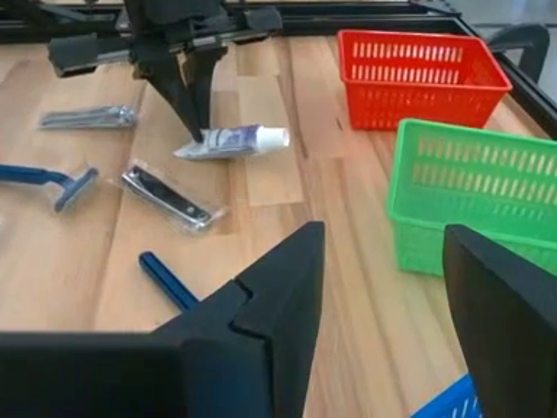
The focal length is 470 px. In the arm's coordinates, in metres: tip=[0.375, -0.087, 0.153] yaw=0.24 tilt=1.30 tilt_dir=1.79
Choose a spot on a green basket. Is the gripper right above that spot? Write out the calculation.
Green basket: at (528, 187)
Going straight down, the gripper lands: below the image
Gap right in the image ≈ 0.140 m
Gap up in the image ≈ 0.212 m
Image right, in the arm's axes = (cos(yaw), sin(yaw)) = (cos(0.24), sin(0.24)) = (0.971, 0.238)
Image up, in the arm's axes = (-sin(yaw), cos(yaw)) = (-0.238, 0.971)
Move = gap right × image right + gap up × image up = 0.140 × (0.971, 0.238) + 0.212 × (-0.238, 0.971) = (0.085, 0.239) m
Target = tip + move = (0.375, -0.087) + (0.085, 0.239) = (0.460, 0.152) m
Distance to move = √(0.085² + 0.239²) = 0.254 m
Lined up (within 0.02 m)? 0.254 ≥ 0.02, so no
